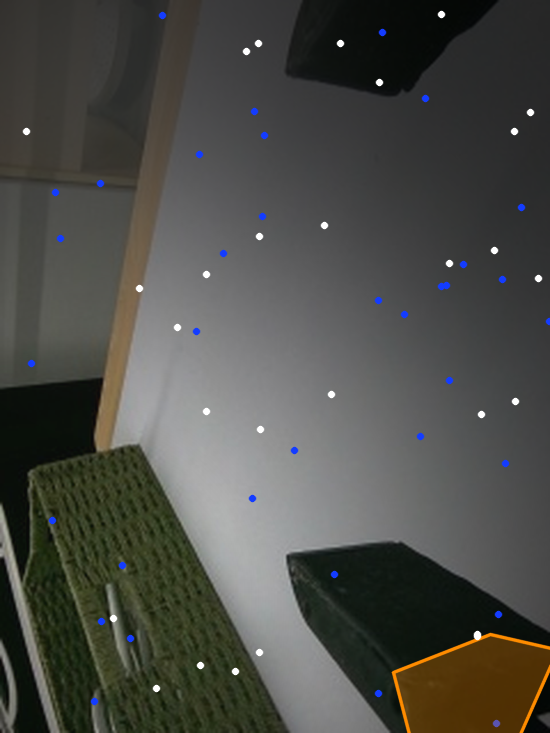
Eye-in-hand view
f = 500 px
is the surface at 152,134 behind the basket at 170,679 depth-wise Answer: Yes.
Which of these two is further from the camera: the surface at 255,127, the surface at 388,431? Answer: The surface at 255,127.
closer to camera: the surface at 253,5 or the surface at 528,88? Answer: The surface at 528,88.
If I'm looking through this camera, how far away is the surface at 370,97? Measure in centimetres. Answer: Around 26.5 centimeters.
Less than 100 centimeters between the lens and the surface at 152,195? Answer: Yes.
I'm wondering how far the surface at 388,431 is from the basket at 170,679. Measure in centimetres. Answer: Around 30.0 centimeters.
